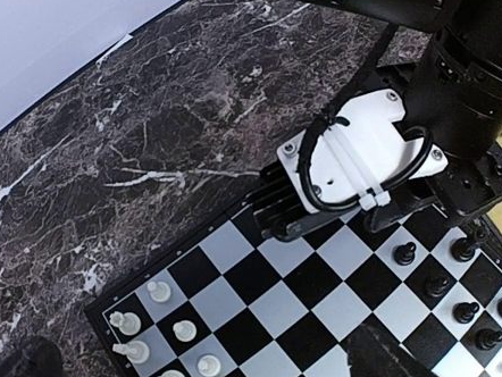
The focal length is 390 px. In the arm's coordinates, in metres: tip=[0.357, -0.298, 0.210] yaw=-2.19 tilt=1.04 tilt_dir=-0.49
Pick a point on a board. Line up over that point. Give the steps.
Board: at (276, 308)
Where the gripper would land: (260, 374)
Gap right in the image ≈ 0.014 m
Gap up in the image ≈ 0.048 m
Image right, in the arm's axes = (cos(yaw), sin(yaw)) = (cos(-2.19), sin(-2.19)) = (-0.580, -0.814)
Image up, in the arm's axes = (-sin(yaw), cos(yaw)) = (0.814, -0.580)
Move = gap right × image right + gap up × image up = 0.014 × (-0.580, -0.814) + 0.048 × (0.814, -0.580) = (0.031, -0.039) m
Goal = tip + move = (0.357, -0.298) + (0.031, -0.039) = (0.388, -0.337) m
Length of the move = √(0.031² + (-0.039)²) = 0.050 m
Lined up to begin with (within 0.02 m)? 0.050 ≥ 0.02, so no
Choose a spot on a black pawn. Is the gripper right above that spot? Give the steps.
Black pawn: at (404, 252)
Where the gripper would land: (260, 374)
Gap right in the image ≈ 0.113 m
Gap up in the image ≈ 0.073 m
Image right, in the arm's axes = (cos(yaw), sin(yaw)) = (cos(-2.19), sin(-2.19)) = (-0.580, -0.814)
Image up, in the arm's axes = (-sin(yaw), cos(yaw)) = (0.814, -0.580)
Move = gap right × image right + gap up × image up = 0.113 × (-0.580, -0.814) + 0.073 × (0.814, -0.580) = (-0.006, -0.134) m
Goal = tip + move = (0.357, -0.298) + (-0.006, -0.134) = (0.351, -0.432) m
Length of the move = √((-0.006)² + (-0.134)²) = 0.134 m
Lined up (within 0.02 m)? 0.134 ≥ 0.02, so no
